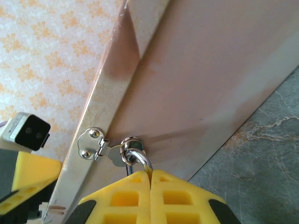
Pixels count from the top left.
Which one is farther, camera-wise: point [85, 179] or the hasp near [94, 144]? Point [85, 179]
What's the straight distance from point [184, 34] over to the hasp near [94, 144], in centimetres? 7.0 cm
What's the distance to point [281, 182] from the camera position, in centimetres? 7.9 cm
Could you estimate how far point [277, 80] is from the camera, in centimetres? 9.2 cm
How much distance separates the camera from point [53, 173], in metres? 0.168 m
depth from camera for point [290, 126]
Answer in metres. 0.083 m
